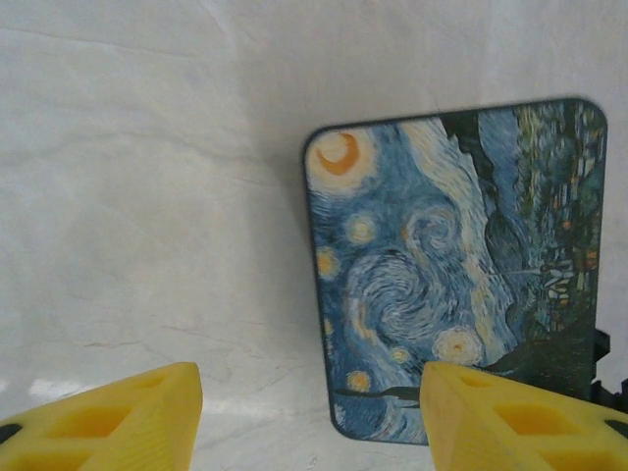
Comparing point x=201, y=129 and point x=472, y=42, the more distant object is point x=472, y=42.
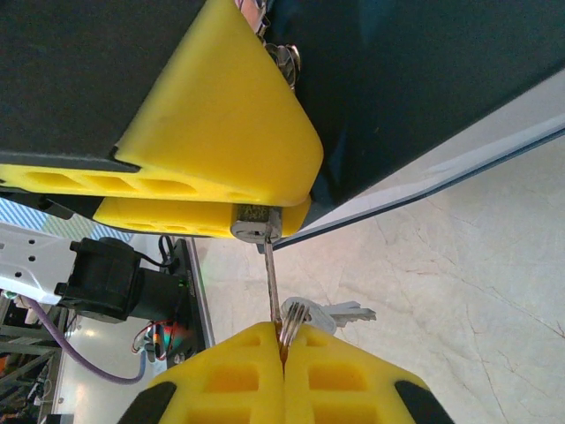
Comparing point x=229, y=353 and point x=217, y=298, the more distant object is point x=217, y=298.
